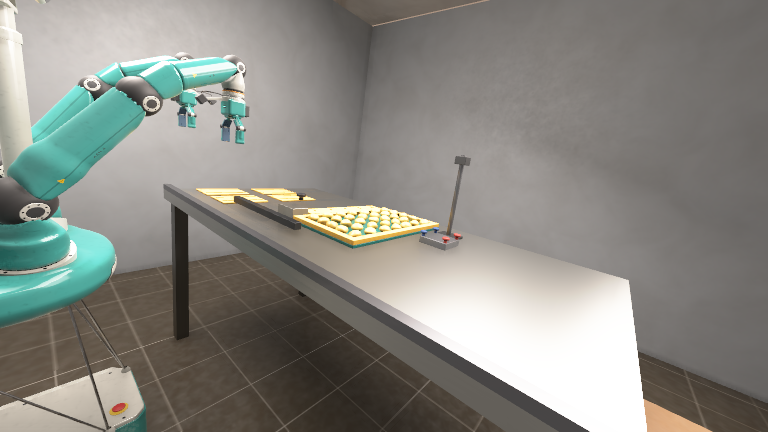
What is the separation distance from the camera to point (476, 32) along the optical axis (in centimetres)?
272.7

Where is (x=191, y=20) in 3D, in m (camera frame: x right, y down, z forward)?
(-1.474, -1.497, 2.170)

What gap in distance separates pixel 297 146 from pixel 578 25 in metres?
2.735

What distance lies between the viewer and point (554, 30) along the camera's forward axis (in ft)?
7.643

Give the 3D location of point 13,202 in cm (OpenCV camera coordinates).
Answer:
(-76.1, -2.8, 58.2)

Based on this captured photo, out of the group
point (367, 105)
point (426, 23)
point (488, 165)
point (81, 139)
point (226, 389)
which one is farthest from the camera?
point (367, 105)

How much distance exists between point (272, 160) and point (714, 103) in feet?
11.360

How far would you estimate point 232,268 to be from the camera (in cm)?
254.9

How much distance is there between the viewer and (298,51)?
113.02 inches

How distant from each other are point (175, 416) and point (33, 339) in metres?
1.009

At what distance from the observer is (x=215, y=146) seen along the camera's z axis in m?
2.502

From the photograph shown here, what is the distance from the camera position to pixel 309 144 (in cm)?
322.8

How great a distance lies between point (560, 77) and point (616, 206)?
1.125 metres

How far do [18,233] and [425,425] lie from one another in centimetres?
150.9

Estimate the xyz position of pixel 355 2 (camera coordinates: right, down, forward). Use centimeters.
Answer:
(-31.2, -233.8, 310.4)

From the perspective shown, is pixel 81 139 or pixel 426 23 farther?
pixel 426 23

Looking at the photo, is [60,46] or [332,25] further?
[332,25]

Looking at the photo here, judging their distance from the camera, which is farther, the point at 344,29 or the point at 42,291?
the point at 344,29

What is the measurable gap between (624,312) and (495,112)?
230.3 cm

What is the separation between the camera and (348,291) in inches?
24.47

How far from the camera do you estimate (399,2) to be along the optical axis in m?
2.979

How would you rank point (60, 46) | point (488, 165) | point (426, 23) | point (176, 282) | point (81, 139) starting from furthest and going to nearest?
1. point (426, 23)
2. point (488, 165)
3. point (60, 46)
4. point (176, 282)
5. point (81, 139)

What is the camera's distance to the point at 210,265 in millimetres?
2547
